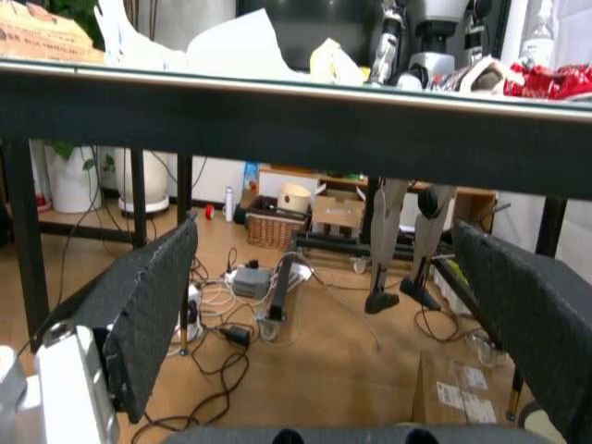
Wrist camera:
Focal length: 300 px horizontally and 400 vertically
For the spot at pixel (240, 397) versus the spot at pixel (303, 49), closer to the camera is the spot at pixel (240, 397).
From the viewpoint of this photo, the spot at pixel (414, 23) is 108 centimetres away.
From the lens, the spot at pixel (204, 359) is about 124 centimetres away.
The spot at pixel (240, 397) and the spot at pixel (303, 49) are 201 centimetres apart.
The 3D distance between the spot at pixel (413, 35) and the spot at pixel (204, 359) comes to 126 centimetres.
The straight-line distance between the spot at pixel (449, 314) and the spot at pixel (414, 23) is 120 centimetres.
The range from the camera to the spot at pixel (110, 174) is 282 centimetres.
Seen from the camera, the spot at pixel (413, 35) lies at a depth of 112 centimetres.
